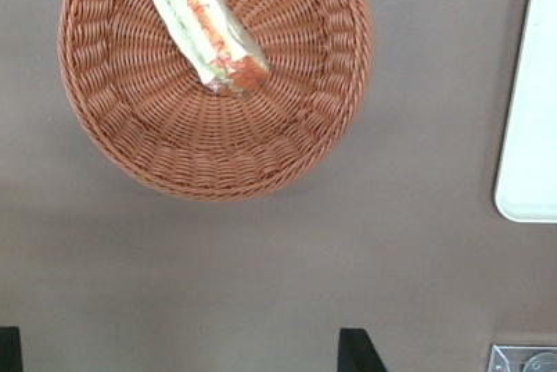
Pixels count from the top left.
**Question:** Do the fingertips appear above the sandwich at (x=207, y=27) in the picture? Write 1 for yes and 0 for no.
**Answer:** 0.

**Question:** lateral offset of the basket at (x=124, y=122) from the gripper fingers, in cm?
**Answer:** I'd say 8.9 cm to the left.

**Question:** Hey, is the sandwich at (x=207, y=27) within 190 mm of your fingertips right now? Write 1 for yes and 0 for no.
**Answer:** 0

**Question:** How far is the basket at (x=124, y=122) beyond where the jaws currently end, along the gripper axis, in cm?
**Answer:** Approximately 40.2 cm.

